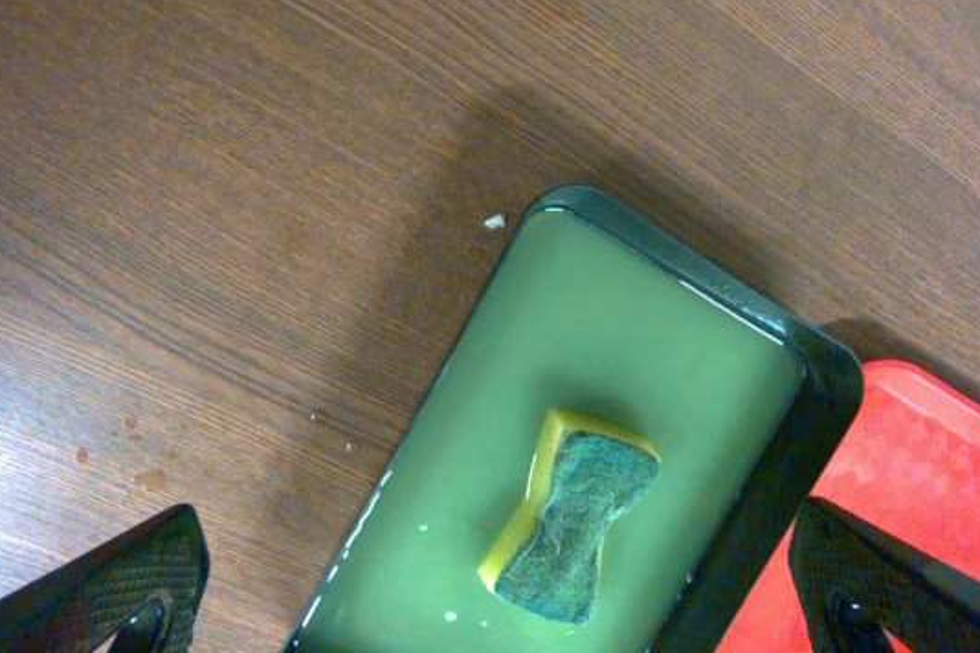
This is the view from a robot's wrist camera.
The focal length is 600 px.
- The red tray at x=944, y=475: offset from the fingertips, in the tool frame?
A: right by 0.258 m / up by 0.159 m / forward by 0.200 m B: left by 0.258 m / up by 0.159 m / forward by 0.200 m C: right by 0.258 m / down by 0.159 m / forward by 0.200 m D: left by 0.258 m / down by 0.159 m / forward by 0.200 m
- C
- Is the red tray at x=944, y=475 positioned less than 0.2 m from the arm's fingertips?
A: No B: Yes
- A
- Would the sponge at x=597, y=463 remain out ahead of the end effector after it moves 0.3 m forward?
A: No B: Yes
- A
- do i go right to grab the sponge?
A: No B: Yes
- B
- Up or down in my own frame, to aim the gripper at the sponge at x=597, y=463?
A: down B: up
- A
